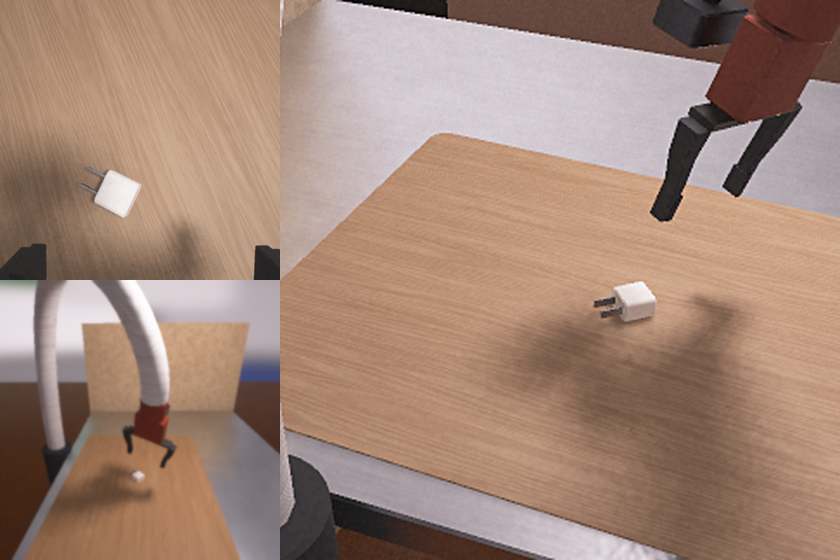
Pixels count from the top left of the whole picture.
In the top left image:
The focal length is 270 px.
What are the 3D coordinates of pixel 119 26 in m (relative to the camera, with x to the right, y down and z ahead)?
(-0.017, -0.091, 0.217)

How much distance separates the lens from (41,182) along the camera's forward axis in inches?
8.03

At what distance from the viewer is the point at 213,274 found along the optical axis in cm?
17.7

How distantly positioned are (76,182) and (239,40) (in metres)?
0.16

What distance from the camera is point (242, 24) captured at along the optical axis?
203 millimetres

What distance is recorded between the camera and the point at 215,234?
18.1 centimetres

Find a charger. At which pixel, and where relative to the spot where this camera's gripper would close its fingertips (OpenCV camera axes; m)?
[115, 192], offset (-0.020, -0.010, 0.078)

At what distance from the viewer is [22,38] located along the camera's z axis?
0.749 ft

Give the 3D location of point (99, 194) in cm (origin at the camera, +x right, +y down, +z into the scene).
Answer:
(-2.7, 3.6, 17.9)

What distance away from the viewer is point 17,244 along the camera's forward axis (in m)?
0.20

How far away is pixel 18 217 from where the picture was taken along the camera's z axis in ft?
0.66

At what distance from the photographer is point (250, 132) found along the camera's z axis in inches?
7.45

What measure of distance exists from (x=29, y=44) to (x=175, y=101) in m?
0.14

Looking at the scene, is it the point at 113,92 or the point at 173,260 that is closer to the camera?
the point at 173,260

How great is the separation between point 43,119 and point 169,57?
10.9cm

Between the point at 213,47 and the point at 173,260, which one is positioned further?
the point at 213,47

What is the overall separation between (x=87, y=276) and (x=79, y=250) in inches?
0.74
